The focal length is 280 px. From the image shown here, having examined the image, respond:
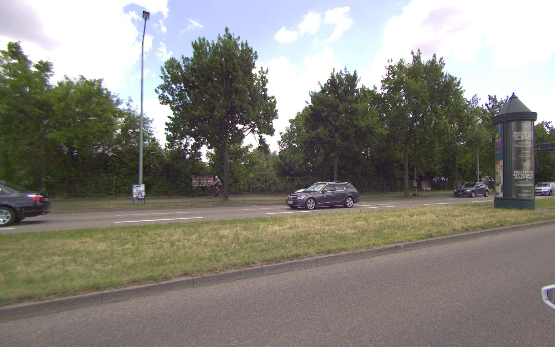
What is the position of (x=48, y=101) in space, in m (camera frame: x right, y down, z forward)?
(-11.90, -3.67, 14.64)

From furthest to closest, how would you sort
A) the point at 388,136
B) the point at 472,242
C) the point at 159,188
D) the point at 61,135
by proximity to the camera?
the point at 388,136, the point at 159,188, the point at 61,135, the point at 472,242

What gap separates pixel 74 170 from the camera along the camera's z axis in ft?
65.0

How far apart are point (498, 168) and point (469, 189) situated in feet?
62.0

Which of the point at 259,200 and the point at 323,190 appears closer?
the point at 323,190

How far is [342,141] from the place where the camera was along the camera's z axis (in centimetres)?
2424

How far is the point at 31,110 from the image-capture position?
13995 millimetres

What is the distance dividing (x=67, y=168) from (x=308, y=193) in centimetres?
1691

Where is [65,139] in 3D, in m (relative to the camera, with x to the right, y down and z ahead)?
(-12.22, -1.99, 16.24)

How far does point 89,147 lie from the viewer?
66.2 feet

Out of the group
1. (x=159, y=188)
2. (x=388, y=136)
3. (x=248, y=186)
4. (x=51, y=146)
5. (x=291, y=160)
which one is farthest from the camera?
(x=388, y=136)

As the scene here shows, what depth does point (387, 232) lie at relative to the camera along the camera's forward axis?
634 centimetres

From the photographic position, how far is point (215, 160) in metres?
21.8

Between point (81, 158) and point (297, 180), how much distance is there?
1863 cm

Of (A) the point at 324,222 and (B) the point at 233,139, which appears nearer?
(A) the point at 324,222

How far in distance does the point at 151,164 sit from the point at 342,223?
751 inches

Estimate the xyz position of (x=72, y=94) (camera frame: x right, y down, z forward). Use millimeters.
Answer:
(-10168, -3841, 13956)

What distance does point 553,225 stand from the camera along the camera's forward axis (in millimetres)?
8916

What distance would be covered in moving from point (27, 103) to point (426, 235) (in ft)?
60.9

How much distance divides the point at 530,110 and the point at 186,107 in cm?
1802

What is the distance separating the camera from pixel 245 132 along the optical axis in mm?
21477

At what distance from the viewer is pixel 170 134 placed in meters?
19.9

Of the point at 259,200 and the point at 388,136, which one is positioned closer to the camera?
the point at 259,200
